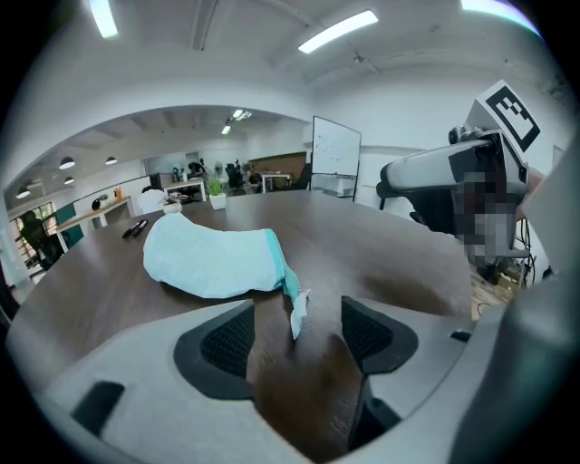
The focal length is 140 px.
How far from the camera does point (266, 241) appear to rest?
213 millimetres

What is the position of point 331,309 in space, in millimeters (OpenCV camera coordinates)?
(37, 80, 127)

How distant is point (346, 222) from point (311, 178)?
1.952 metres

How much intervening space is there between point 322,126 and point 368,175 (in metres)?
1.355

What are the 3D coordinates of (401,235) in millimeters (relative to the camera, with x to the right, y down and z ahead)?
(262, 8, 287)

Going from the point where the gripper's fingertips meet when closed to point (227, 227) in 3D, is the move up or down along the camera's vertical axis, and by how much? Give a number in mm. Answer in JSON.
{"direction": "up", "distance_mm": 63}

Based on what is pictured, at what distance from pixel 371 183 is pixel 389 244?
2779 millimetres

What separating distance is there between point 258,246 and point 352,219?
27.5cm

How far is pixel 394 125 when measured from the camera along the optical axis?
66.87 inches

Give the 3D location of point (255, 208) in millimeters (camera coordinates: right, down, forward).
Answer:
(-129, -74, 427)

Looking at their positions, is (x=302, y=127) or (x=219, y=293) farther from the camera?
(x=302, y=127)

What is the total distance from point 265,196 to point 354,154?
8.224 ft

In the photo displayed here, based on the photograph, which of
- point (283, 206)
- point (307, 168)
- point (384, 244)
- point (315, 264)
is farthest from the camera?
point (307, 168)

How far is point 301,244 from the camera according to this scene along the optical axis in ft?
0.793

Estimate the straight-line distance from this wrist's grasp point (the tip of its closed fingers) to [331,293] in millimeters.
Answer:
52

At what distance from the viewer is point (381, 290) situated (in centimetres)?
14.6

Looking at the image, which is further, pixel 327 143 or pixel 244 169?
pixel 244 169

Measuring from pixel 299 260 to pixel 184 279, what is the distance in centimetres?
15.1

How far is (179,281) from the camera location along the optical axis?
122 millimetres

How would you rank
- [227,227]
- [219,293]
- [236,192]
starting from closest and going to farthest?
[219,293] < [227,227] < [236,192]

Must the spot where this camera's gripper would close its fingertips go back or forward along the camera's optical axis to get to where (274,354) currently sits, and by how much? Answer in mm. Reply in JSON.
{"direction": "back", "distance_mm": 22}

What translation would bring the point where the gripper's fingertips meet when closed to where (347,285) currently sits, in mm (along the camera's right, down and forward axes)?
(56, 13, 46)

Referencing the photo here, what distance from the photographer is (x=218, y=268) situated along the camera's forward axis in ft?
0.492

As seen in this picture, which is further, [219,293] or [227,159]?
[227,159]

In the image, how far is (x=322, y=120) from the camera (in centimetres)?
172.2

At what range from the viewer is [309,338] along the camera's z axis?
0.102 metres

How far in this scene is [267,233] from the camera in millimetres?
234
